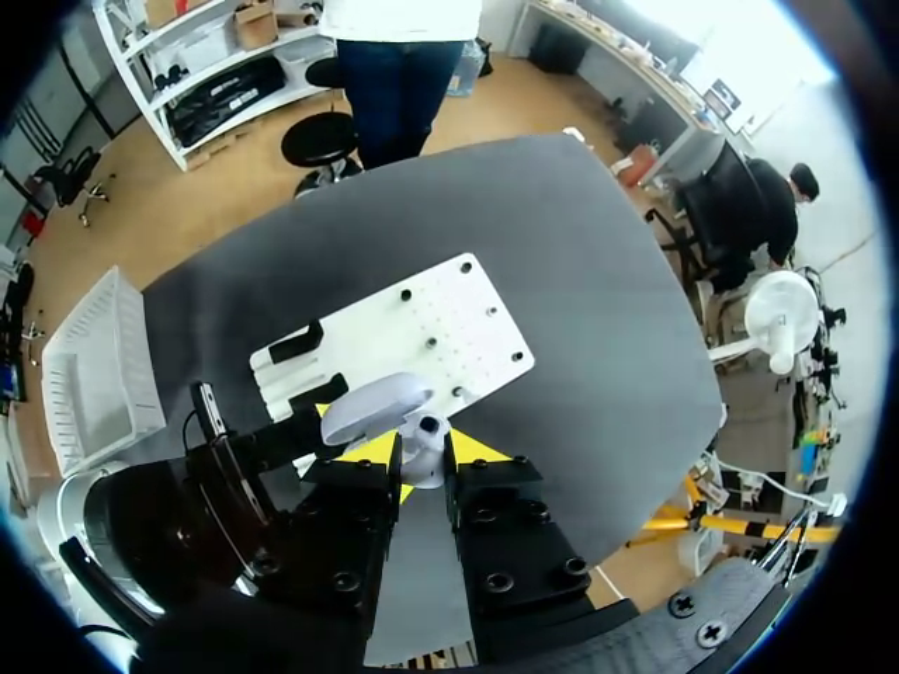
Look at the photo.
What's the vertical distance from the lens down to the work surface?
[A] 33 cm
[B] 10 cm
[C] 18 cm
[A] 33 cm

